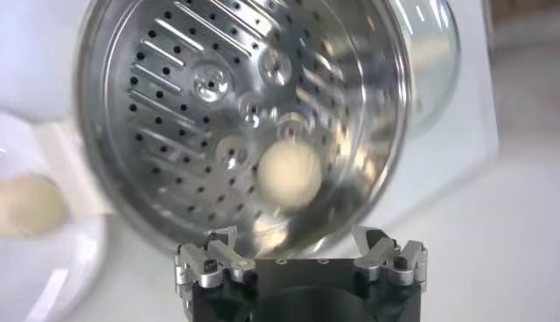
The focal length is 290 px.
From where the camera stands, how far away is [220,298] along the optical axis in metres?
0.135

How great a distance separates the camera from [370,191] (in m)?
0.299

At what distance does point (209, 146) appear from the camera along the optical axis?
30.5cm

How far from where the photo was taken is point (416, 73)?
55.9 cm

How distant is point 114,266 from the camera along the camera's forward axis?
0.426 metres

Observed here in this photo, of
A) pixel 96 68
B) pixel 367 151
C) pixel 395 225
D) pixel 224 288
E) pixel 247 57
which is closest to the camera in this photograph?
pixel 224 288

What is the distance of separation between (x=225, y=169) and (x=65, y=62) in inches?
10.07

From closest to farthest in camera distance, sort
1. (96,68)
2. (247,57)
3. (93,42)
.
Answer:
(93,42) → (96,68) → (247,57)

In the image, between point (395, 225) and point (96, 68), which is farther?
point (395, 225)

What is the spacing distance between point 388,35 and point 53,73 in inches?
15.75

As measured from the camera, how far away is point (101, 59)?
9.26 inches

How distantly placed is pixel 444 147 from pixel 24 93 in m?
0.725

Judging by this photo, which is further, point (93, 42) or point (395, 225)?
point (395, 225)

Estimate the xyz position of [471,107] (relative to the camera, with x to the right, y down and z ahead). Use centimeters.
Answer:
(41.9, -13.1, 63.3)

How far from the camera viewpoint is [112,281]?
16.89 inches

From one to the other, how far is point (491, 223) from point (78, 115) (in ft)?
2.348

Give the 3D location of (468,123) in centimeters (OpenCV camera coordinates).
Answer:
(41.7, -9.5, 64.0)

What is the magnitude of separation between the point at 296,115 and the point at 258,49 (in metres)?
0.081

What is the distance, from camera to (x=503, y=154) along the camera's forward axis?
70.5 cm

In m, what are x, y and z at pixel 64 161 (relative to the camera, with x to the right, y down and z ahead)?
(-0.165, -0.004, 0.216)

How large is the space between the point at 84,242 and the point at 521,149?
0.947 metres

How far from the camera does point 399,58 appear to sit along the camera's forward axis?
0.925 feet

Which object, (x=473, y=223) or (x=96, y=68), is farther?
(x=473, y=223)
